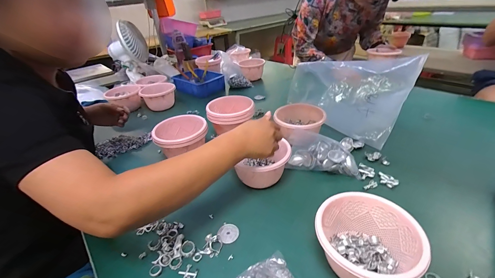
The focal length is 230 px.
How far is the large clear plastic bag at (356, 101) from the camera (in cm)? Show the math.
Edges: (287, 98), (407, 98)
Actual size ≈ 40.6 cm
Apparent size = 407 - 287 = 120 px
Depth = focal length · actual size / apparent size = 230 · 40.6 / 120 = 77.8 cm
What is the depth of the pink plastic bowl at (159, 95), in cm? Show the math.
Edges: (138, 94), (175, 94)
Actual size ≈ 16.2 cm
Apparent size = 175 - 138 = 37 px
Depth = focal length · actual size / apparent size = 230 · 16.2 / 37 = 100.7 cm
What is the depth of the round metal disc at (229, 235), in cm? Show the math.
Edges: (216, 234), (239, 234)
Actual size ≈ 4.6 cm
Apparent size = 239 - 216 = 23 px
Depth = focal length · actual size / apparent size = 230 · 4.6 / 23 = 46.0 cm
